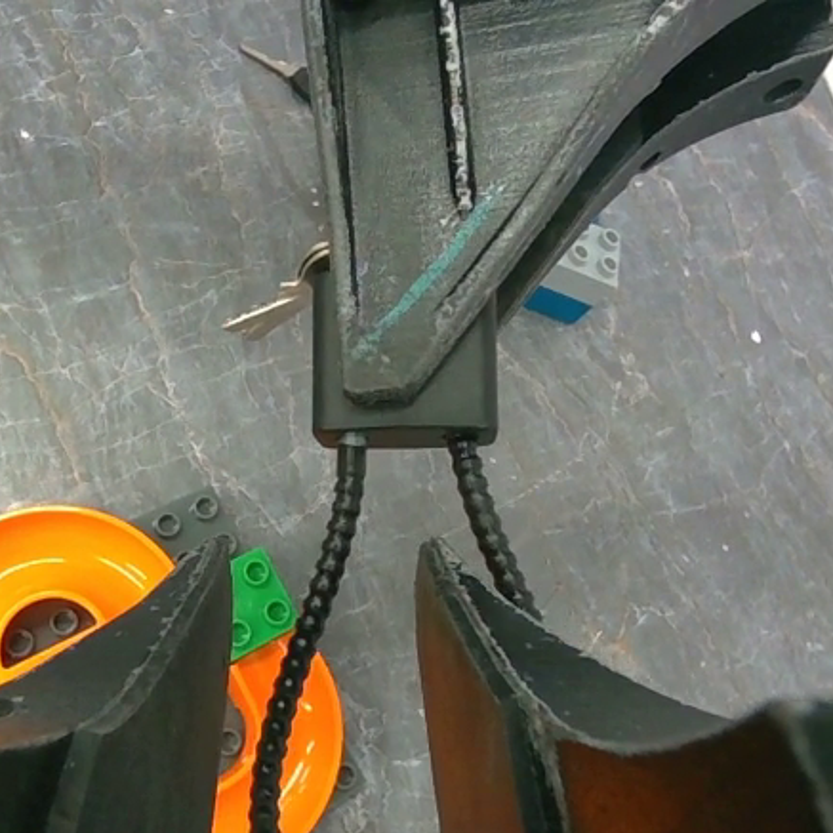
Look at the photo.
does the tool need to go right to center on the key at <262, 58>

nope

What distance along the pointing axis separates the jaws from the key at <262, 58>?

approximately 33.3 cm

